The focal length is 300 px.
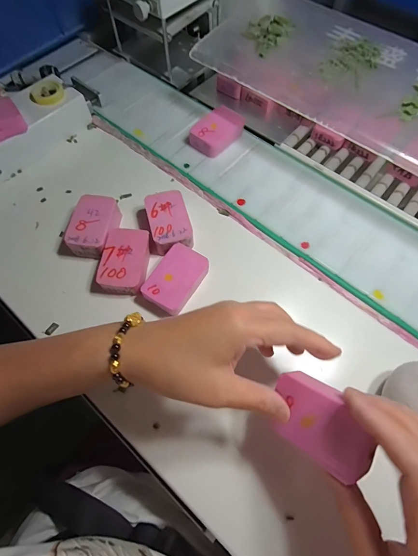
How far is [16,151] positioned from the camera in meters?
0.387

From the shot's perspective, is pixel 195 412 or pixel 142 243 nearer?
pixel 195 412

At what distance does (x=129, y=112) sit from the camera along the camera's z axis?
1.452 ft

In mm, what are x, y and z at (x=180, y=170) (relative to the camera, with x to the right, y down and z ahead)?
(-39, -146, 401)

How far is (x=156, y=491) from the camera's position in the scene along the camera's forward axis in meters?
0.320

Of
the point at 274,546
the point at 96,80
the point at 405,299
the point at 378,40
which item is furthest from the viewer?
the point at 96,80

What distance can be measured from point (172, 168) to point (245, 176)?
10.1 cm

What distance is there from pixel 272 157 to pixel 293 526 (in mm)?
407

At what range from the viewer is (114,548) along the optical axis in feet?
0.684

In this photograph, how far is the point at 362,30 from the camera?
1.185 feet

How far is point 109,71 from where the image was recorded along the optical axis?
0.477 meters

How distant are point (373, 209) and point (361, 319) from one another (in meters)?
0.144

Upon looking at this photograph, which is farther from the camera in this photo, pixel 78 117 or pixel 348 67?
pixel 78 117

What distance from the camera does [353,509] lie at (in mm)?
180

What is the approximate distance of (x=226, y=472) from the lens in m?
0.264

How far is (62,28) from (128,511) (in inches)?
28.98

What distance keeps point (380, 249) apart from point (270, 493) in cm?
27.8

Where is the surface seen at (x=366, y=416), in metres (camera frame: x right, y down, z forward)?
(0.089, 0.079, 0.168)

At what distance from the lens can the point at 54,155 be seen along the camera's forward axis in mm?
427

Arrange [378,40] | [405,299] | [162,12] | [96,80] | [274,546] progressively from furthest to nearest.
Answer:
[96,80]
[162,12]
[378,40]
[405,299]
[274,546]

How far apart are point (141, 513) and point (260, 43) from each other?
541 millimetres

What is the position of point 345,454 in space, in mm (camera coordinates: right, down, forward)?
(87, 112, 189)
